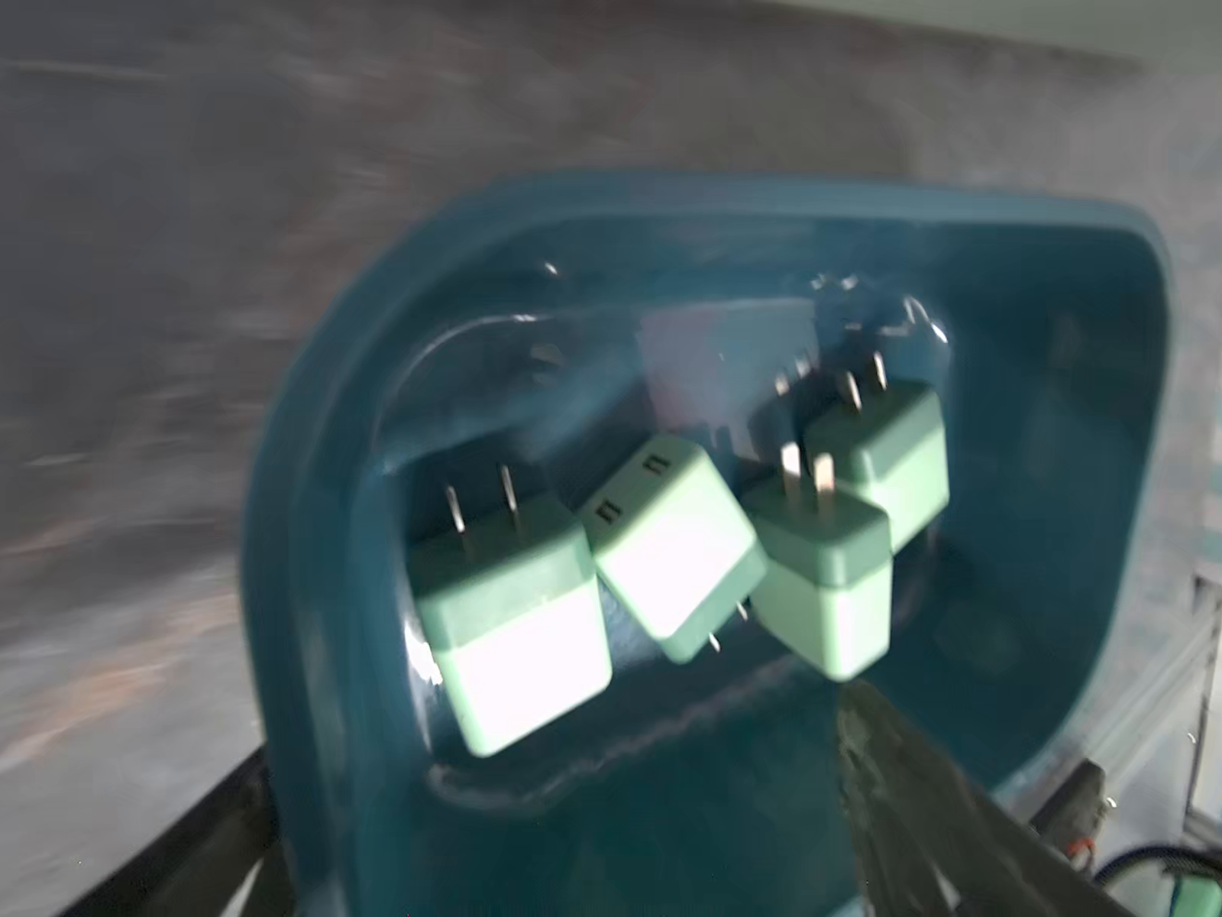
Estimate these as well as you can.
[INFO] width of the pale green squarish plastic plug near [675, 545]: 51 mm
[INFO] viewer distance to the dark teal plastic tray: 147 mm
